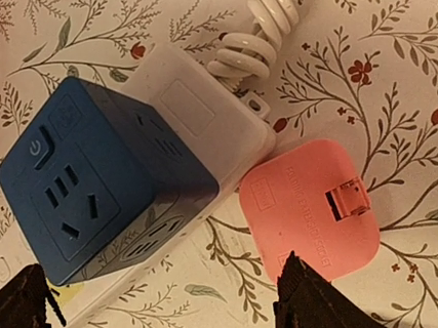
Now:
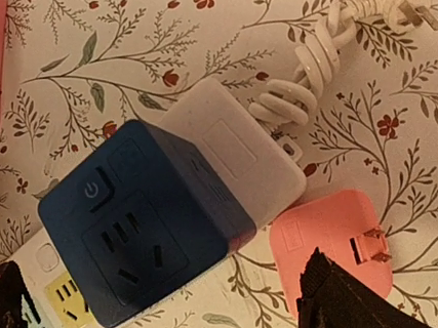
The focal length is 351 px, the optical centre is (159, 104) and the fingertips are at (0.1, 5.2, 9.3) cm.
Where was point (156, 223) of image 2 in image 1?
[90, 172]
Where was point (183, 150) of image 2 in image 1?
[127, 105]
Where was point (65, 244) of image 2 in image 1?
[18, 206]
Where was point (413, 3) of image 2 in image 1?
out of view
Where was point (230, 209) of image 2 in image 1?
[178, 162]
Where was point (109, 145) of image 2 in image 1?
[50, 104]
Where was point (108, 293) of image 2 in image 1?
[55, 251]
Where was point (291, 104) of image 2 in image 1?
[249, 56]
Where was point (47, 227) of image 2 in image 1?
[5, 191]
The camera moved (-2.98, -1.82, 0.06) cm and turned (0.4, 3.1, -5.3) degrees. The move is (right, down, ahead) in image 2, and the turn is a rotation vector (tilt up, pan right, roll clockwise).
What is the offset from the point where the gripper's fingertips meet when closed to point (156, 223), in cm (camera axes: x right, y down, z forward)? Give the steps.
In image 1: (90, 172)
Lens distortion: small
Corrected for the turn = (90, 172) rotated by (-0.4, -3.1, 5.3) degrees = (64, 168)
Disparity in x = 64 - 156 = -92 px
Pixels from centre = 64 - 159 = -95 px
Depth = (focal length × move right - pixels from centre × move ahead) / disparity = (351 × (-2.98) - (-95) × 0.06) / (-92) = (-1045.98 - (-5.7)) / (-92) = -1040.28 / (-92) = 11.3 cm
Right of the camera ≈ -0.1 cm
Down from the camera ≈ 4.0 cm
From the fingertips = (right, down, depth) - fingertips = (-0.1, 4.0, 11.3) - (0.1, 5.2, 9.3) = (-0.2, -1.2, 2.0) cm
If I closed now, would that point be between the fingertips? no
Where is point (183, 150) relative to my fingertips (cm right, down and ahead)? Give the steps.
In image 1: (127, 105)
Lens distortion: small
Corrected for the turn = (127, 105) rotated by (-0.4, -3.1, 5.3) degrees = (108, 104)
Disparity in x = 108 - 183 = -75 px
Pixels from centre = 108 - 159 = -51 px
Depth = (focal length × move right - pixels from centre × move ahead) / disparity = (351 × (-2.98) - (-51) × 0.06) / (-75) = (-1045.98 - (-3.06)) / (-75) = -1042.92 / (-75) = 13.9 cm
Right of the camera = (x - centre x) × depth / focal length = (183 - 159) × 13.9 / 351 = 1.0 cm
Down from the camera = (y - centre y) × depth / focal length = (150 - 104) × 13.9 / 351 = 1.8 cm
From the fingertips = (right, down, depth) - fingertips = (1.0, 1.8, 13.9) - (0.1, 5.2, 9.3) = (0.9, -3.4, 4.6) cm
If I closed now, would that point be between the fingertips? no
